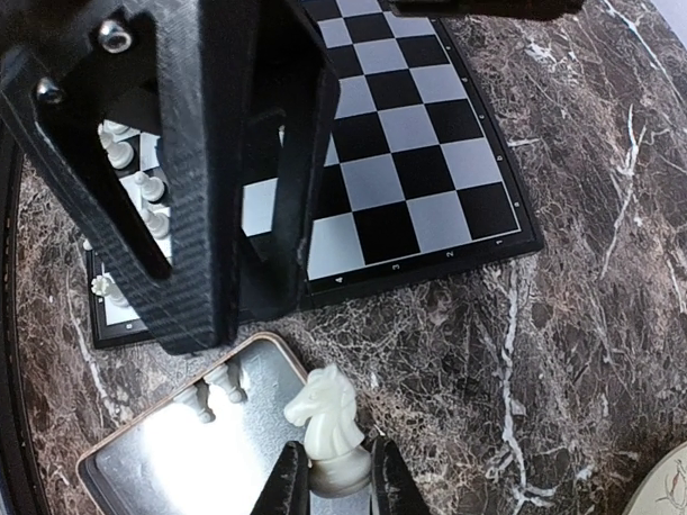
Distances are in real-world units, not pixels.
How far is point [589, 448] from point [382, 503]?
21.6 centimeters
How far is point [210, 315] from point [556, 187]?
24.9 centimeters
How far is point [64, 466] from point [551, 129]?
43.0 centimeters
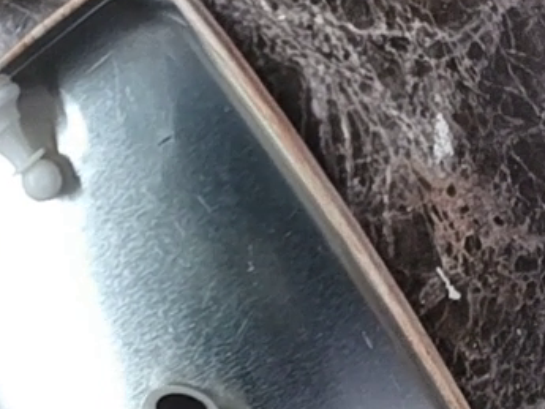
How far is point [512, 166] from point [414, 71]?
2.8 centimeters
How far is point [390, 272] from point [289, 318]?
2.2 centimeters
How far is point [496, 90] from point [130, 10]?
7.3 centimeters
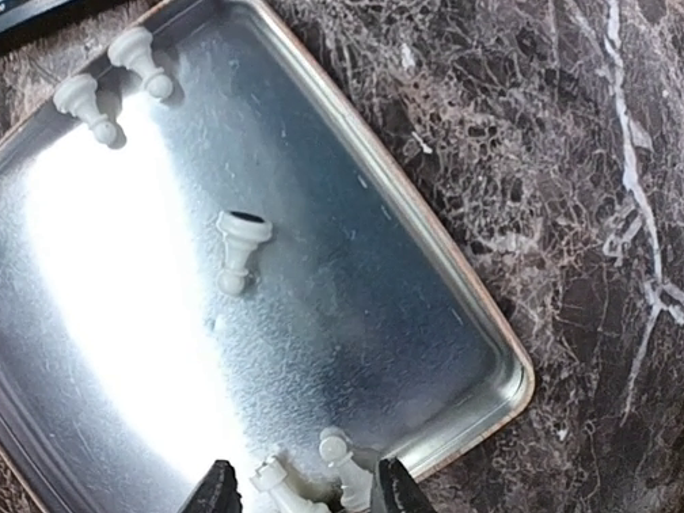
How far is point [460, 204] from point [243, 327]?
7.7 centimeters
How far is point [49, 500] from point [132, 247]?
10.1 centimeters
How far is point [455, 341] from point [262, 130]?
8.8 centimeters
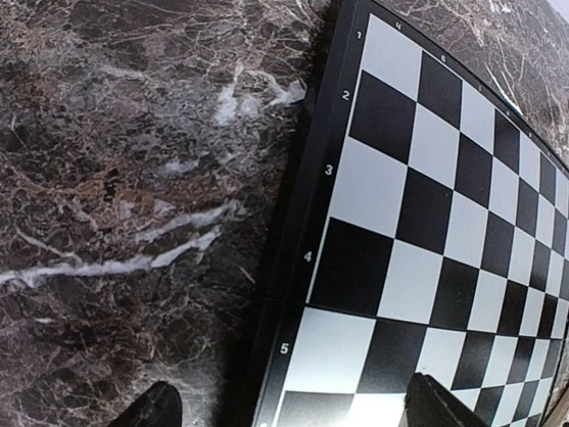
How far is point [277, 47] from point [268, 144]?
4.4 centimeters
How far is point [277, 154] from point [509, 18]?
26.6 centimeters
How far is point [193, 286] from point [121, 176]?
4.6 centimeters
